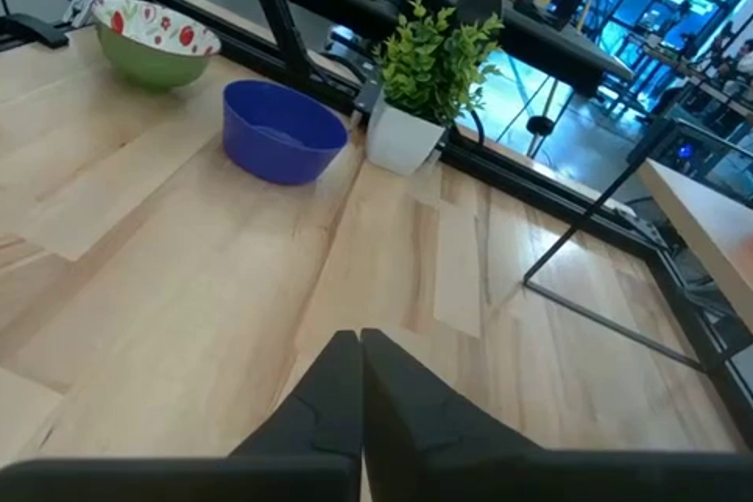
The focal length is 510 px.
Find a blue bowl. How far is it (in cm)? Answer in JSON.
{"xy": [292, 128], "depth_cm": 50.7}
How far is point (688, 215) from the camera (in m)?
0.315
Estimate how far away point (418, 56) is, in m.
0.475
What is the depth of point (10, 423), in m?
0.216
